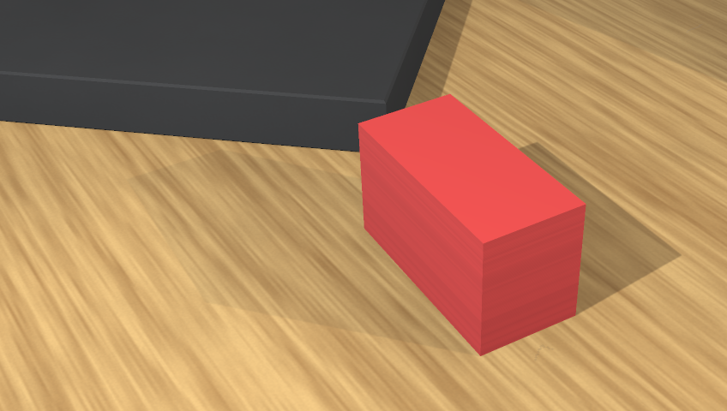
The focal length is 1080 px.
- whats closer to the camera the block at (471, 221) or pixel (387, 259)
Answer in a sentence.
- Of the block at (471, 221) and pixel (387, 259), the lower depth value goes to the block at (471, 221).
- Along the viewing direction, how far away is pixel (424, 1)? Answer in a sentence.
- Pixel (424, 1) lies at roughly 0.398 m from the camera.
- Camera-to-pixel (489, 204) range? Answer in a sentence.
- Relative to the camera, pixel (489, 204) sits at a depth of 0.268 m.
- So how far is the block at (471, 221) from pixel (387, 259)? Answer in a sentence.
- Taking depth into account, the block at (471, 221) and pixel (387, 259) are 0.053 m apart.
